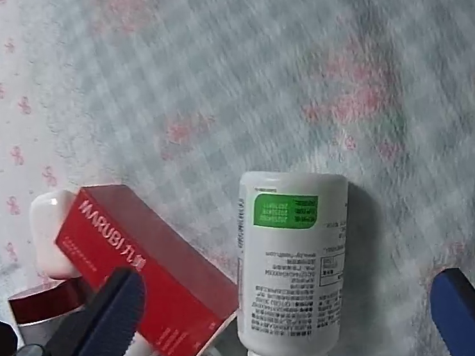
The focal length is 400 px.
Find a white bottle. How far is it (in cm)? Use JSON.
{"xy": [293, 216], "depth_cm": 15.6}
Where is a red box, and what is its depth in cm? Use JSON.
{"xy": [108, 230], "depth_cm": 18.4}
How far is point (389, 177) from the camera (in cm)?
19.0
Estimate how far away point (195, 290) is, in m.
0.178
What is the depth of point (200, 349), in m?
0.173
